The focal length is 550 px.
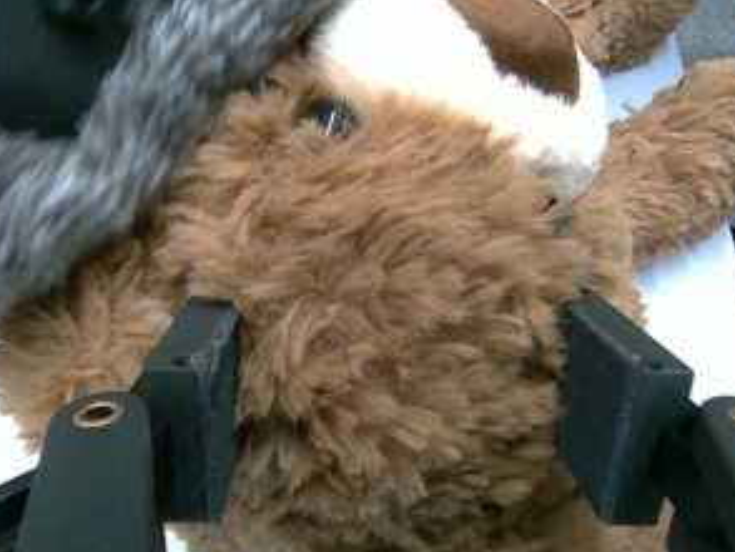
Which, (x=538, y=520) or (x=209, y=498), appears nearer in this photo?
(x=209, y=498)

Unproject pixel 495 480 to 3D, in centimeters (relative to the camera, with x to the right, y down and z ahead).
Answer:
(2.0, 3.2, 8.5)

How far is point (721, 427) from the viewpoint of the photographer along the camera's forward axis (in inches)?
2.45

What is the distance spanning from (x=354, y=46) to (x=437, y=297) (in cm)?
3.9

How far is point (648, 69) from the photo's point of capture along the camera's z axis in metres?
0.26

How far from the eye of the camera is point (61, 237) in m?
0.09

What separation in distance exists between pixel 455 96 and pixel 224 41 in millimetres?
36

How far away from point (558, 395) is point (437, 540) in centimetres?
3.0

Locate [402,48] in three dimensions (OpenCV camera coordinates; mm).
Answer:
(5, -33, 79)

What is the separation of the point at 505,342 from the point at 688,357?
5.20 inches

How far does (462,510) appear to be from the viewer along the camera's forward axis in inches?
3.34

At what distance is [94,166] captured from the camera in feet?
0.28

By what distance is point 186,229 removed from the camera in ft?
0.26

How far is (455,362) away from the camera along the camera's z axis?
79 millimetres

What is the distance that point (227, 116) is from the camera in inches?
3.12

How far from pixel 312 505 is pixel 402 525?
0.01 meters

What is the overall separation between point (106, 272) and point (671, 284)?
0.609 feet

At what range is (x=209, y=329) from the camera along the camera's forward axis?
7.2 centimetres

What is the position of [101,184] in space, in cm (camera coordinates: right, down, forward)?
(-4.4, -1.5, 8.7)
